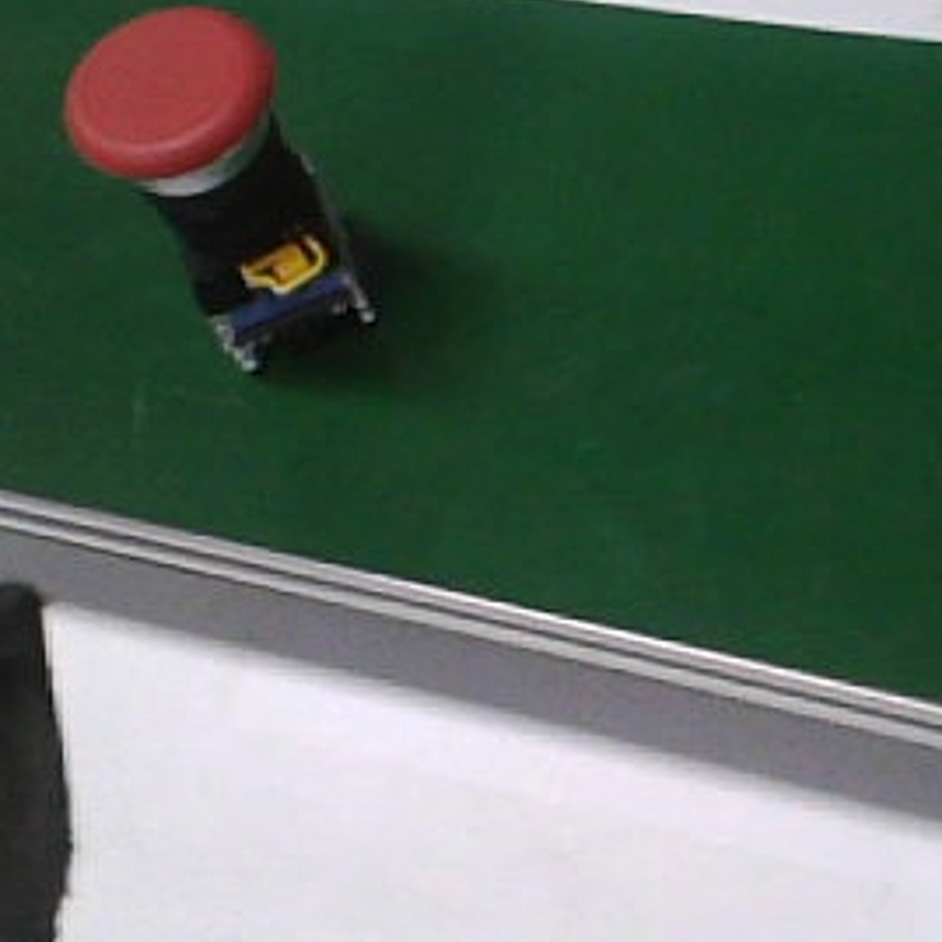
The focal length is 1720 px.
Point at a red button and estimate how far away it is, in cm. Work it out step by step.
Location: (180, 82)
Edges: (76, 139), (267, 44)
Span in pixels = √((267 - 76)² + (139 - 44)²) = 213 px
Physical span ≈ 3.6 cm
Depth = focal length × physical span / span in pixels = 1720 × 3.6 / 213 = 29.1 cm
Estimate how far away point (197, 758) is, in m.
0.388
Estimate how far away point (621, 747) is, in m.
0.373
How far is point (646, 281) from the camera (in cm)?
35.3
